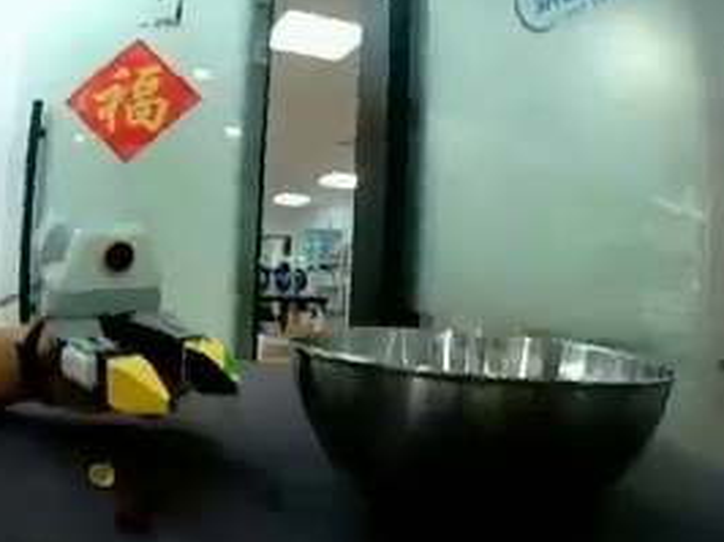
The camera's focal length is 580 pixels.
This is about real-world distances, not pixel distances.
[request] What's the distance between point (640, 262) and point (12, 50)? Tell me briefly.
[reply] Point (640, 262) and point (12, 50) are 204 cm apart.
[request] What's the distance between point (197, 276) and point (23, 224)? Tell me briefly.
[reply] Point (197, 276) and point (23, 224) are 62 cm apart.
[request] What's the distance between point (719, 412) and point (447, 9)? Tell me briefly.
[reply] Point (719, 412) and point (447, 9) are 76 cm apart.
